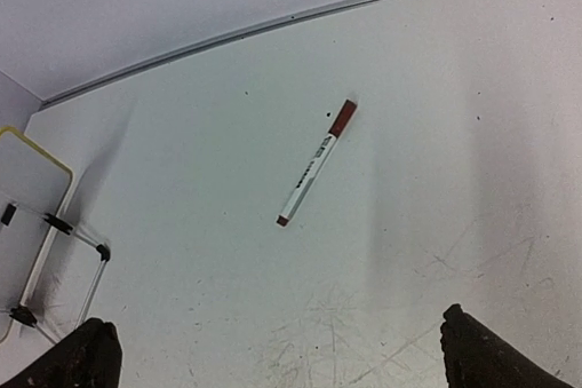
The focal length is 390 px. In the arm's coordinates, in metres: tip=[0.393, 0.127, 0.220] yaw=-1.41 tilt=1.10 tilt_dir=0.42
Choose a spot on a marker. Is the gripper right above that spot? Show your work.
Marker: pixel (303, 185)
Spot straight below the gripper: (413, 355)
Gap right in the picture ≈ -0.082 m
Gap up in the picture ≈ 0.163 m
Picture right, in the arm's axes = (cos(yaw), sin(yaw)) = (cos(-1.41), sin(-1.41)) = (0.160, -0.987)
Picture up, in the arm's axes = (-sin(yaw), cos(yaw)) = (0.987, 0.160)
Move = gap right * picture right + gap up * picture up = -0.082 * (0.160, -0.987) + 0.163 * (0.987, 0.160) = (0.148, 0.107) m
New position = tip + move = (0.393, 0.127) + (0.148, 0.107) = (0.541, 0.234) m
Length of the move = sqrt(0.148^2 + 0.107^2) = 0.183 m
Lined up (within 0.02 m)? 0.183 >= 0.02, so no
